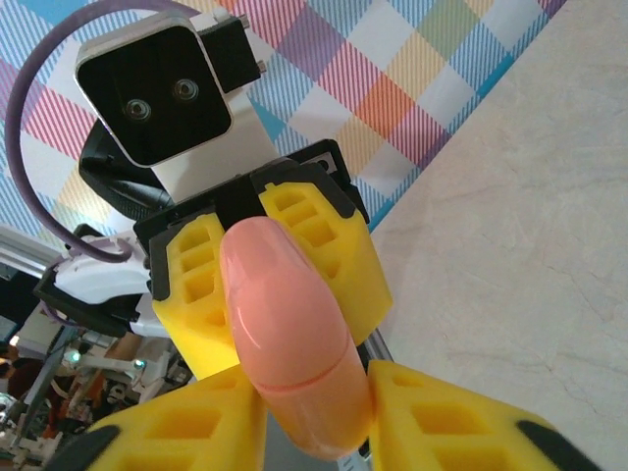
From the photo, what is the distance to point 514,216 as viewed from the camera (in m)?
0.499

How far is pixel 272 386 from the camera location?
71 mm

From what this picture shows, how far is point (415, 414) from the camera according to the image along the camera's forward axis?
0.068 m

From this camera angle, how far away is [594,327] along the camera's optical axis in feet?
1.182

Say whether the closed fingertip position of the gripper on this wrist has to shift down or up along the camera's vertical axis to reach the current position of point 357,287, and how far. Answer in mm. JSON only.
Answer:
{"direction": "up", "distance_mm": 21}

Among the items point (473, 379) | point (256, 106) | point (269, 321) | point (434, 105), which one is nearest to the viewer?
point (269, 321)

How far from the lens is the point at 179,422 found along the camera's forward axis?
0.071m

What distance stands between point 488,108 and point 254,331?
27.89 inches

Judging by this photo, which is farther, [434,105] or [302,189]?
[434,105]

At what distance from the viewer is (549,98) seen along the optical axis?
55.3cm

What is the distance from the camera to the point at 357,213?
11.6 cm

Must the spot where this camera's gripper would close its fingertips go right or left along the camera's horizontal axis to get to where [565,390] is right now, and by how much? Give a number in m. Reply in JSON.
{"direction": "right", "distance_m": 0.236}

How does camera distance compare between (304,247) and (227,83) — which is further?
(227,83)

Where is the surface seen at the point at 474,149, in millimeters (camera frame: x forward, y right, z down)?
(632, 272, -144)

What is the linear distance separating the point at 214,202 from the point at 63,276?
326 millimetres

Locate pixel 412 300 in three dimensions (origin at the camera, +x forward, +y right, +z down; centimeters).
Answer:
(57.4, 15.4, 9.5)

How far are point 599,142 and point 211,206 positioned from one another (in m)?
0.497

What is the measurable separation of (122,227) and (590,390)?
731mm

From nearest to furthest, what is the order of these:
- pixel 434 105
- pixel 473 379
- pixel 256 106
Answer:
pixel 473 379, pixel 256 106, pixel 434 105

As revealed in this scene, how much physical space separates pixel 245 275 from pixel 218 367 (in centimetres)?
3.8

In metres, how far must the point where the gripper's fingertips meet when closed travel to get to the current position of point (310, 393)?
0.023

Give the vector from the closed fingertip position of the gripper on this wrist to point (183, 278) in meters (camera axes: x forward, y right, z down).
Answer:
(0.020, -0.038, -0.023)

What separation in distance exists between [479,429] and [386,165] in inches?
28.88

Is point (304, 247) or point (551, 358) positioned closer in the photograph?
point (304, 247)

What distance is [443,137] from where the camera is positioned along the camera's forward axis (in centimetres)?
76.3

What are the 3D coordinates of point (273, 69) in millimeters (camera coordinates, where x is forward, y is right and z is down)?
(651, -61, -284)

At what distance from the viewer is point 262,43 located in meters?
0.631
